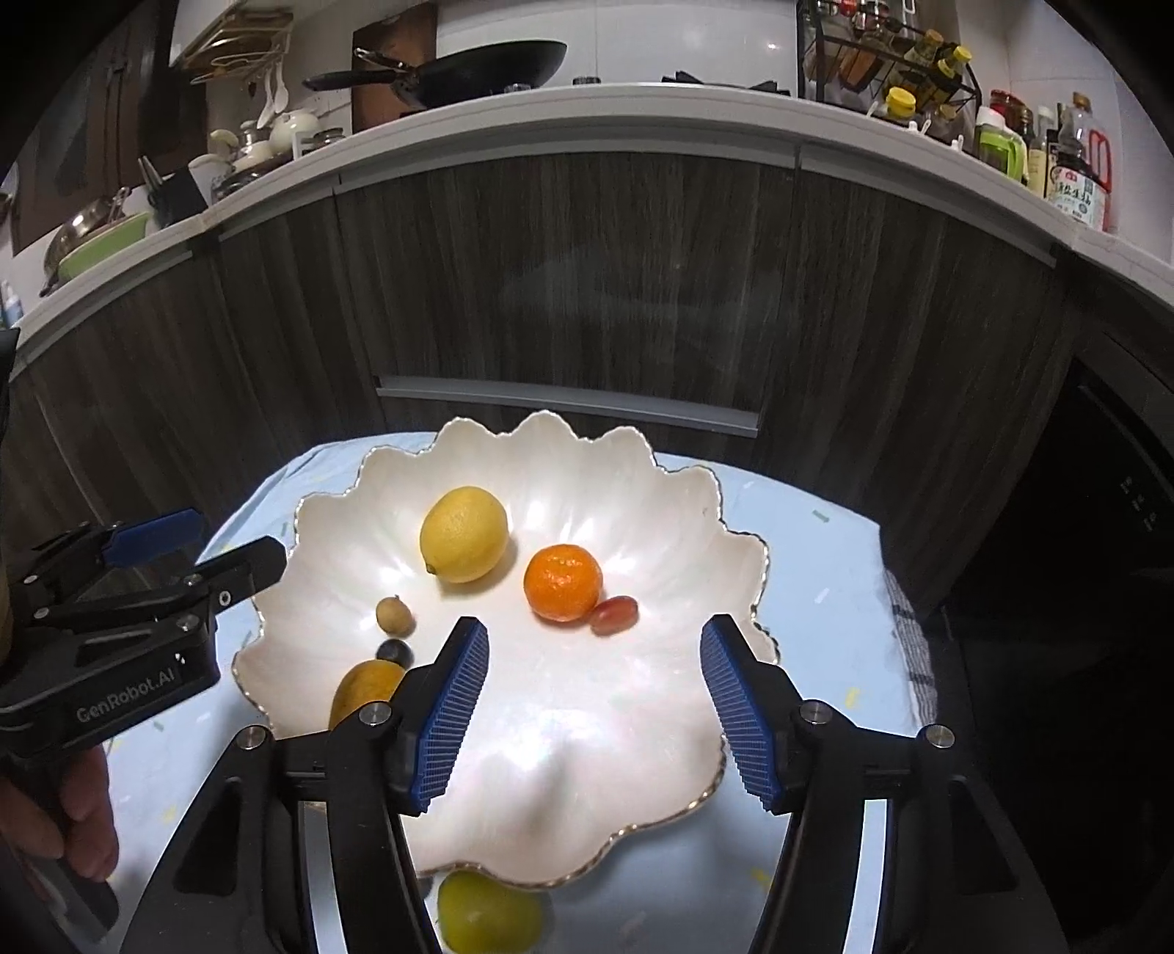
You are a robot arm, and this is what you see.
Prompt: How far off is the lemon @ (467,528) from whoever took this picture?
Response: About 10.1 in

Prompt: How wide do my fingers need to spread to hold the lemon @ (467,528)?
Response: About 2.0 in

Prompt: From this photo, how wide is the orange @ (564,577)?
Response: About 1.7 in

